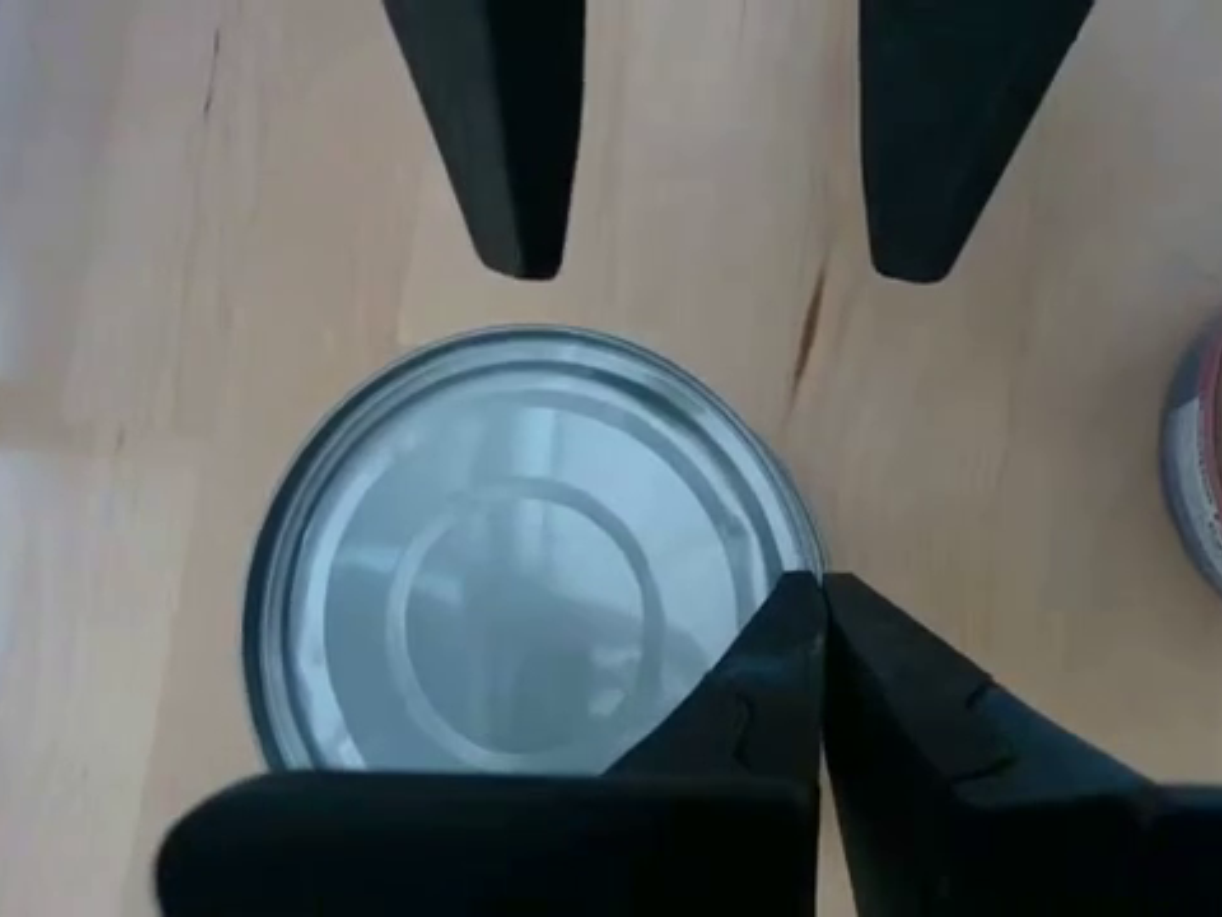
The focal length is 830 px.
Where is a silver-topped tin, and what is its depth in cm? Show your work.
Pixel: (538, 526)
Opposite edges: (260, 544), (820, 556)
Size in pixels = sqrt((820 - 260)**2 + (556 - 544)**2) = 560 px
True size ~ 8.3 cm
Distance = focal length * true size / size in pixels = 830 * 8.3 / 560 = 12.3 cm
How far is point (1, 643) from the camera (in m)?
0.205
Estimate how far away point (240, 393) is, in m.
0.200
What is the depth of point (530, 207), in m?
0.073
